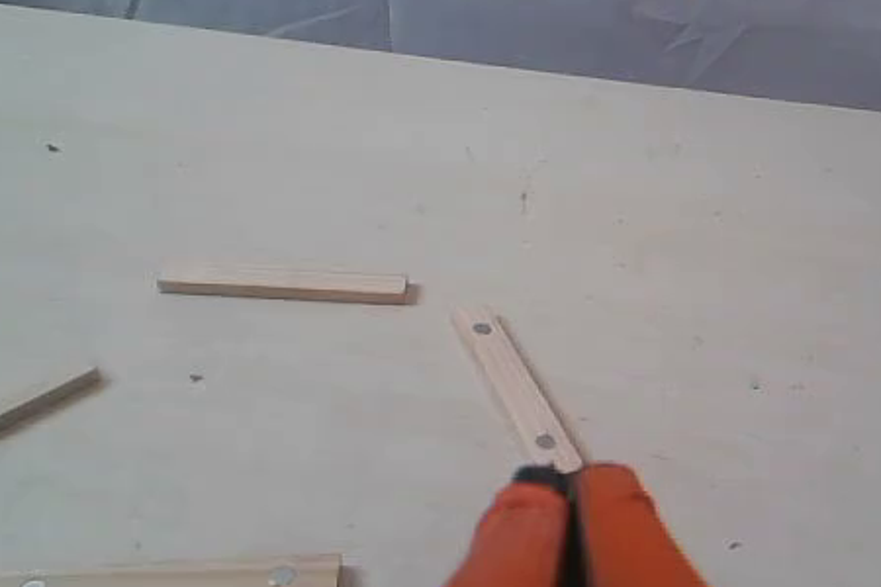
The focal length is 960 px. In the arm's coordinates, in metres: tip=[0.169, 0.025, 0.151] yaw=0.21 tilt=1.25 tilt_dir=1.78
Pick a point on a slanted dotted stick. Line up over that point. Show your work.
Slanted dotted stick: pixel (517, 388)
Where the gripper would land: below the picture
Error right in the picture ≈ -0.016 m
Error up in the picture ≈ 0.215 m
Picture right, in the arm's axes = (cos(yaw), sin(yaw)) = (cos(0.21), sin(0.21)) = (0.978, 0.208)
Picture up, in the arm's axes = (-sin(yaw), cos(yaw)) = (-0.208, 0.978)
Move = error right × picture right + error up × picture up = -0.016 × (0.978, 0.208) + 0.215 × (-0.208, 0.978) = (-0.060, 0.207) m
New position = tip + move = (0.169, 0.025) + (-0.060, 0.207) = (0.109, 0.232) m
Length of the move = √((-0.060)² + 0.207²) = 0.216 m
Lined up already (within 0.02 m)? 0.216 ≥ 0.02, so no
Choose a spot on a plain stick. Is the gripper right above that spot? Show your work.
Plain stick: pixel (282, 286)
Where the gripper would land: below the picture
Error right in the picture ≈ -0.127 m
Error up in the picture ≈ 0.272 m
Picture right, in the arm's axes = (cos(yaw), sin(yaw)) = (cos(0.21), sin(0.21)) = (0.978, 0.208)
Picture up, in the arm's axes = (-sin(yaw), cos(yaw)) = (-0.208, 0.978)
Move = error right × picture right + error up × picture up = -0.127 × (0.978, 0.208) + 0.272 × (-0.208, 0.978) = (-0.181, 0.240) m
New position = tip + move = (0.169, 0.025) + (-0.181, 0.240) = (-0.012, 0.265) m
Length of the move = √((-0.181)² + 0.240²) = 0.301 m
Lined up (within 0.02 m)? 0.301 ≥ 0.02, so no
